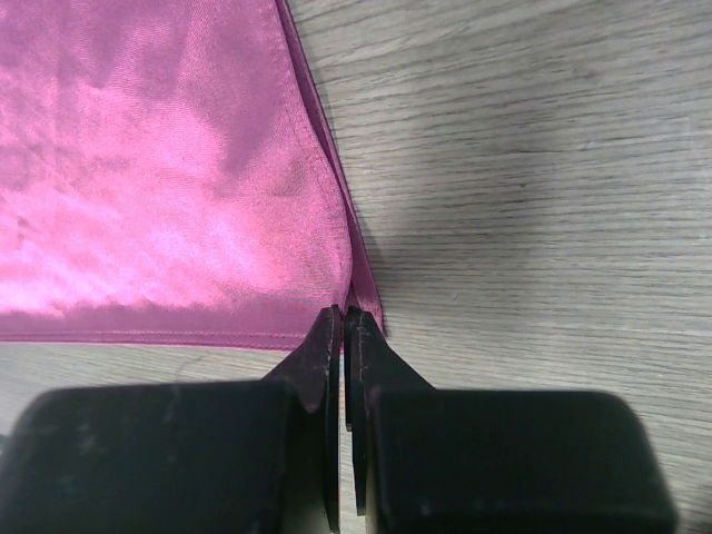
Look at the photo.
### So how far is the spot at [216, 253] from the spot at [19, 378]? Use cm. Return JSON.
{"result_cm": 30.1}

### Determine whether the spot at [81, 86] is located at a distance greater than 10 cm from the camera. Return JSON.
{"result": true}

### Along the camera's depth axis, how much farther is the spot at [19, 378] than the spot at [63, 102]? Use cm. Return JSON.
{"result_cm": 17.9}

